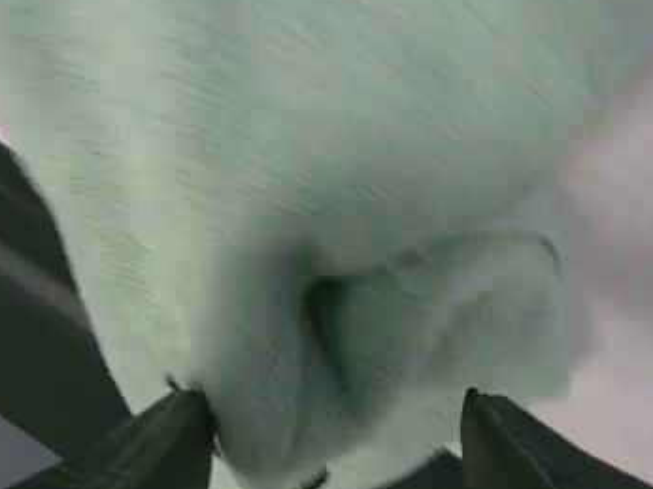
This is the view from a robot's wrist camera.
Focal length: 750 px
Operator: How far is the point at <470, 359> from where the picture was taken in cm?
Robot: 17.9
Operator: The point at <244, 404> — depth in cm?
Robot: 15.3
Operator: Can you estimate how far the point at <501, 282> is from the point at <612, 51> in cm?
Robot: 5.5
Operator: If I drew a straight line from the point at <68, 46> to the point at <470, 359>, how long would it be in cm?
Robot: 12.0
